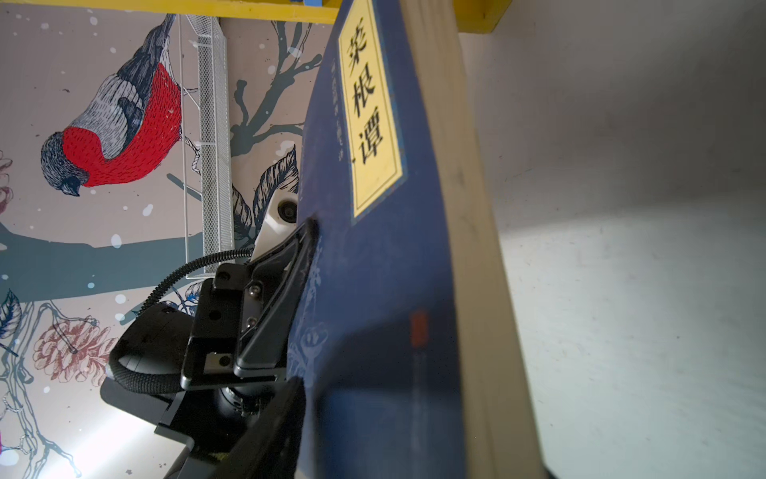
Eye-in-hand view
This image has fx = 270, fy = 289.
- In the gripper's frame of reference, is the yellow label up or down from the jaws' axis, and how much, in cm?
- Up: 7.2 cm
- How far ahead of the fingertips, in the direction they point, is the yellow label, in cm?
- 3.5 cm
